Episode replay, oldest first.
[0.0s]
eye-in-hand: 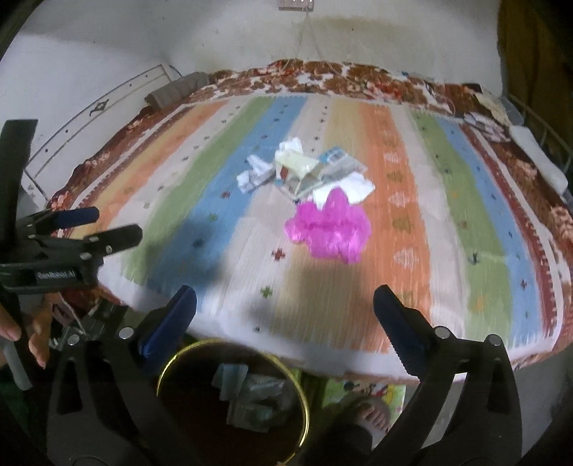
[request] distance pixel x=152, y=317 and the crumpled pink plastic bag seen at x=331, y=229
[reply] The Euclidean distance from pixel x=152, y=317 to the crumpled pink plastic bag seen at x=331, y=229 measures 24.0cm.
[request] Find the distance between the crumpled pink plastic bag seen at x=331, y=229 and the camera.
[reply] From where the picture was taken, the crumpled pink plastic bag seen at x=331, y=229 is about 28.2cm away.
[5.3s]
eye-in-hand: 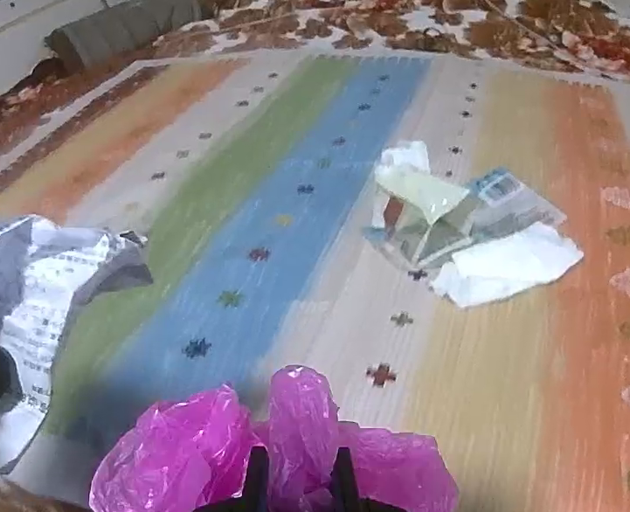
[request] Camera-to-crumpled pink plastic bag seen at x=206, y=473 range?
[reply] In this image, the depth of the crumpled pink plastic bag seen at x=206, y=473 is roughly 12.0cm.
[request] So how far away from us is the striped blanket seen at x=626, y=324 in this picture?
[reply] The depth of the striped blanket seen at x=626, y=324 is 37.4cm.
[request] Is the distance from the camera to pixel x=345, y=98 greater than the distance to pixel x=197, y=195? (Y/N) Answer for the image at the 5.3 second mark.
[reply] Y
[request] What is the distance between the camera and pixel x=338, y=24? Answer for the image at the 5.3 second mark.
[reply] The depth of pixel x=338, y=24 is 108.5cm.
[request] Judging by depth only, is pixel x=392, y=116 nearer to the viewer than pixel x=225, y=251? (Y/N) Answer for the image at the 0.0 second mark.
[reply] N
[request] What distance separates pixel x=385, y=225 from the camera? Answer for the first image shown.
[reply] The range from the camera to pixel x=385, y=225 is 34.0cm.
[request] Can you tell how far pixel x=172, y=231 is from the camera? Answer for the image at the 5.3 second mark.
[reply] The camera sees pixel x=172, y=231 at a depth of 53.7cm.
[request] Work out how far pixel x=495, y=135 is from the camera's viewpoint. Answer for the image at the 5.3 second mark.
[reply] Pixel x=495, y=135 sits 63.8cm from the camera.
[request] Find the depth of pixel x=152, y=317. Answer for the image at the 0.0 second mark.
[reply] By my estimate, pixel x=152, y=317 is 7.7cm from the camera.
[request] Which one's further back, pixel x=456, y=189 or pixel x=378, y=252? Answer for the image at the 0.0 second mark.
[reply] Checking pixel x=456, y=189 against pixel x=378, y=252, the farther from the camera turns out to be pixel x=456, y=189.
